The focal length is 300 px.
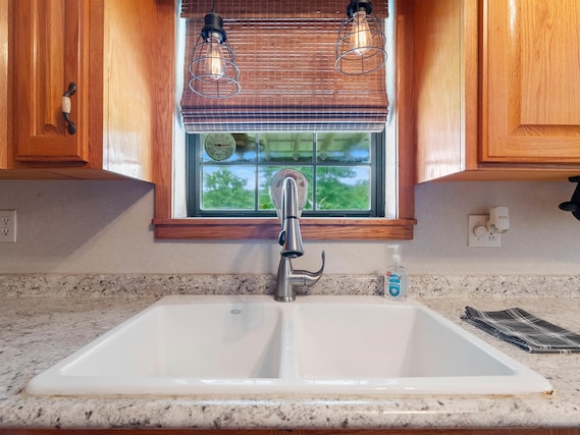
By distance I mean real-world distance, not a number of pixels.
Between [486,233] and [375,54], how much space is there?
2.49ft

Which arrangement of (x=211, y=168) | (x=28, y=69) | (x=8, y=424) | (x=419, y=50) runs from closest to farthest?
(x=8, y=424), (x=28, y=69), (x=419, y=50), (x=211, y=168)

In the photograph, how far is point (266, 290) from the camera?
3.45 ft

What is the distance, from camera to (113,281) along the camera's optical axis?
1045 mm

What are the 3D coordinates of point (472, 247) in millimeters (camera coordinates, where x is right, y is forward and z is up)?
(649, 1088, -105)

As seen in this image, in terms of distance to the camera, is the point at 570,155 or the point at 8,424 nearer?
the point at 8,424

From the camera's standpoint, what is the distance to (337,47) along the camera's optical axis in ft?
3.51

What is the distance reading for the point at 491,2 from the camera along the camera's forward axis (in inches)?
29.2

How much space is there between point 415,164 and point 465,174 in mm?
232

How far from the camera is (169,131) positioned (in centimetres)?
109

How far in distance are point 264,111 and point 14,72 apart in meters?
0.69

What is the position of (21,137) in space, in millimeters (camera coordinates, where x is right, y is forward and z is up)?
(-662, 741, 199)

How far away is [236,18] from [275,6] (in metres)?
0.15

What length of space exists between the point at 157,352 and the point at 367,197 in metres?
0.94

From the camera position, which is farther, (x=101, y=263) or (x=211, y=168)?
(x=211, y=168)

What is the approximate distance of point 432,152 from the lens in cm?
95

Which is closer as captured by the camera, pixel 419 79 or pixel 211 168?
pixel 419 79

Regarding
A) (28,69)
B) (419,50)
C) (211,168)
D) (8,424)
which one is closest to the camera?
(8,424)

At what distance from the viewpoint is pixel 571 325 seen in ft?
2.65

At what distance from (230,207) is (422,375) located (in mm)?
879

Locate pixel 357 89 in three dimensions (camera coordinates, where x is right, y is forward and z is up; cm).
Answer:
(24, 111, 47)

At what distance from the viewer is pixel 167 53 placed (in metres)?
1.08

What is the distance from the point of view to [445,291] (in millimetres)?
1057
